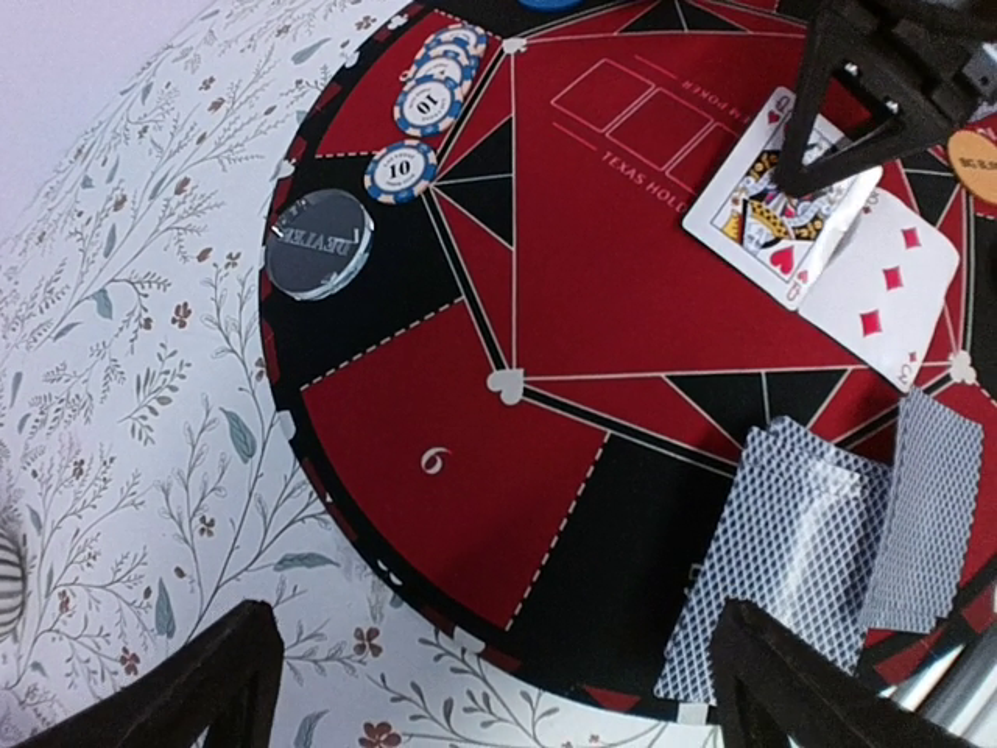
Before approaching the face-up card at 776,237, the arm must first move 12 cm right and 5 cm up.
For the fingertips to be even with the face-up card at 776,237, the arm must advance 15 cm.
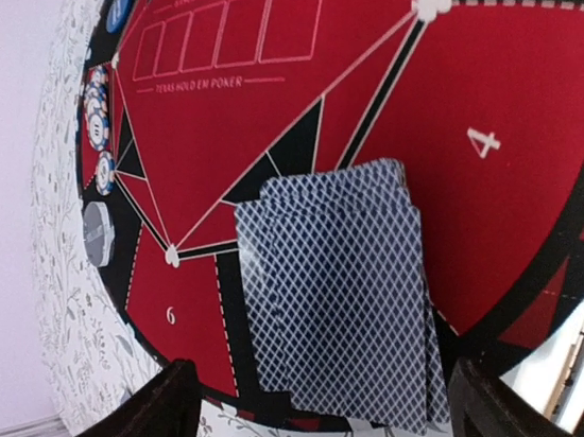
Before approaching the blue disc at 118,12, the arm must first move 20 cm left and 13 cm up.
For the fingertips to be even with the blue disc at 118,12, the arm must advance 27 cm.
